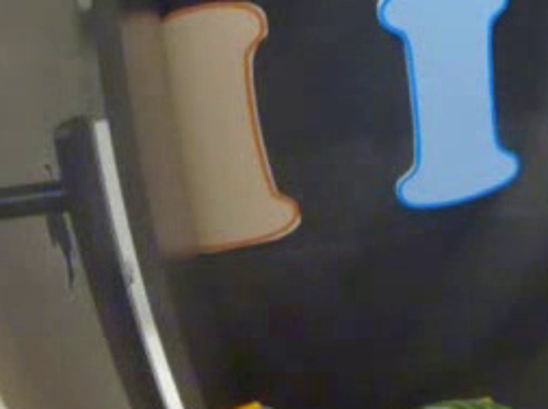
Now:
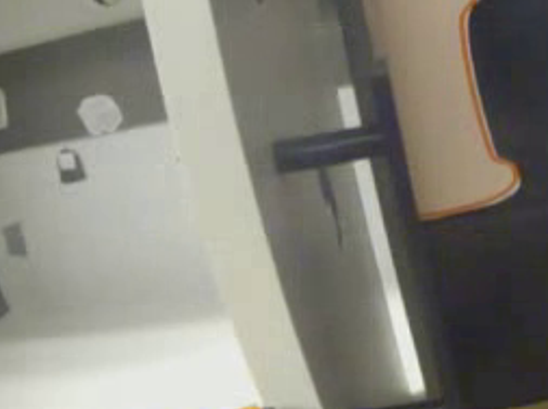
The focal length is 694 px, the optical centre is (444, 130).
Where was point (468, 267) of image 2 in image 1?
[247, 301]
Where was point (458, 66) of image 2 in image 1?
[240, 101]
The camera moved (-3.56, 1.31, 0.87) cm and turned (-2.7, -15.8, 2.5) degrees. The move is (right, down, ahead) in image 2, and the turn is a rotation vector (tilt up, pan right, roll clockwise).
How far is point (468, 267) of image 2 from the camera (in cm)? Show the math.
Match in image 1: (247, 301)
Lens distortion: too large to triangulate
Estimated depth ≈ 89.2 cm
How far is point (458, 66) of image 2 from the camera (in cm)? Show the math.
Match in image 1: (240, 101)
Lens distortion: too large to triangulate
Estimated depth ≈ 80.2 cm
